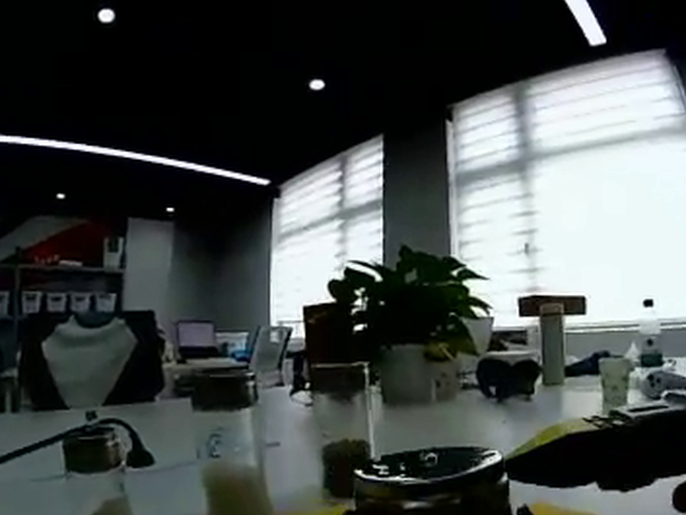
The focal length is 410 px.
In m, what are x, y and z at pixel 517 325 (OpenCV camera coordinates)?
(1.058, 0.401, 2.296)

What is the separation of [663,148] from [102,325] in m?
2.718

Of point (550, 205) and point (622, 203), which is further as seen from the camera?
point (550, 205)

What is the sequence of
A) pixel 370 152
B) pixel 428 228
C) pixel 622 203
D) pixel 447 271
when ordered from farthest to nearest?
1. pixel 370 152
2. pixel 428 228
3. pixel 622 203
4. pixel 447 271

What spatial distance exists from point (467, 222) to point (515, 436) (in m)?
2.366

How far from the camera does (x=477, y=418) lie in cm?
61.7

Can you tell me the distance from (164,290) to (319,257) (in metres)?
2.305

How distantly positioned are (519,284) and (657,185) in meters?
1.059

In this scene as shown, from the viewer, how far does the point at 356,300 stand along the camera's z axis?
1027 millimetres

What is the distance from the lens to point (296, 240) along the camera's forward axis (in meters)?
4.224

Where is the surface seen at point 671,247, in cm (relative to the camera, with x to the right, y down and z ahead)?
(171.6, -13.0, 166.9)

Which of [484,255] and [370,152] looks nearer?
[484,255]

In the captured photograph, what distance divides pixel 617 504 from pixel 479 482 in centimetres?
25.4

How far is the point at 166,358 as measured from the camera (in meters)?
2.740

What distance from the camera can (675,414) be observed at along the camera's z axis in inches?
5.12

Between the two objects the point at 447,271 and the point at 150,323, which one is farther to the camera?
the point at 150,323

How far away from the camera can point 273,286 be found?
4.403 meters

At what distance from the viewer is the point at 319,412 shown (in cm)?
34.6

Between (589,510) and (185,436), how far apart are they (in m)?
0.582

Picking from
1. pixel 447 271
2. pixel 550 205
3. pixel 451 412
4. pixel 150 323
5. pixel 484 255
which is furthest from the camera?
pixel 484 255

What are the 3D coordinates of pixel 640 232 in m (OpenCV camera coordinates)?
(1.602, -0.207, 1.819)

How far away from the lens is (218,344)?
338.3cm

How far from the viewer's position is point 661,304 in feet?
5.476
